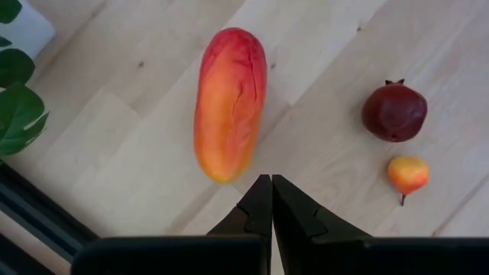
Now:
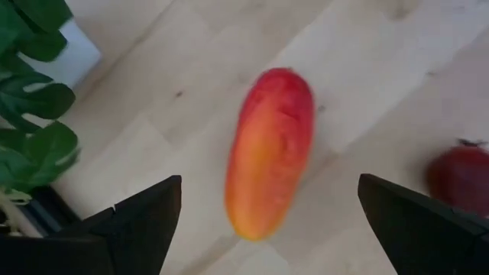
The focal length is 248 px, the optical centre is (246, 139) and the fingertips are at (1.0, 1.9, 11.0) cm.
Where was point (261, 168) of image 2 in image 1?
[224, 113]
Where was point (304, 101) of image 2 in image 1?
[256, 52]
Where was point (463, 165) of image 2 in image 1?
[389, 99]
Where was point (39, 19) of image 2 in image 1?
out of view
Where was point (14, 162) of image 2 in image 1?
out of view
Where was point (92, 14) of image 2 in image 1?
out of view
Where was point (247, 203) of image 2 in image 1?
[216, 147]
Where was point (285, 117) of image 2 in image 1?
[241, 66]
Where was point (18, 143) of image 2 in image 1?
out of view
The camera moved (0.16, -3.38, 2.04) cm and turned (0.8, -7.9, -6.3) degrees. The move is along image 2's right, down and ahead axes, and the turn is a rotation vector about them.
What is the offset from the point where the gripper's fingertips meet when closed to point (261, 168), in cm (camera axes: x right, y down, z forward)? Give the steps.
Match in image 1: (224, 113)
Lens distortion: small
Corrected for the turn = (224, 113) rotated by (-0.8, 7.9, 6.3) degrees = (261, 116)
Parallax in y = 116 - 168 = -52 px
Pixels from centre = 116 - 139 = -23 px
Depth = (focal length * move down - pixels from centre * move ahead) / parallax = (248 * (-3.38) - (-23) * 2.04) / (-52) = (-838.24 - (-46.92)) / (-52) = -791.32 / (-52) = 15.2 cm
Right of the camera = (x - centre x) * depth / focal length = (261 - 246) * 15.2 / 248 = 0.9 cm
Down from the camera = (y - centre y) * depth / focal length = (168 - 139) * 15.2 / 248 = 1.8 cm
Offset = (right, down, depth) - fingertips = (0.9, 1.8, 15.2) - (1.0, 1.9, 11.0) = (-0.1, -0.1, 4.2) cm
Would closing now pinch that exact spot? no
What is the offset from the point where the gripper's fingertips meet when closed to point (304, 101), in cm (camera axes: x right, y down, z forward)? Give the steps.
Match in image 1: (256, 52)
Lens distortion: small
Corrected for the turn = (256, 52) rotated by (-0.8, 7.9, 6.3) degrees = (300, 58)
Parallax in y = 58 - 101 = -43 px
Pixels from centre = 58 - 139 = -81 px
Depth = (focal length * move down - pixels from centre * move ahead) / parallax = (248 * (-3.38) - (-81) * 2.04) / (-43) = (-838.24 - (-165.24)) / (-43) = -673 / (-43) = 15.7 cm
Right of the camera = (x - centre x) * depth / focal length = (304 - 246) * 15.7 / 248 = 3.7 cm
Down from the camera = (y - centre y) * depth / focal length = (101 - 139) * 15.7 / 248 = -2.4 cm
Offset = (right, down, depth) - fingertips = (3.7, -2.4, 15.7) - (1.0, 1.9, 11.0) = (2.7, -4.3, 4.7) cm
Would closing now pinch that exact spot? no
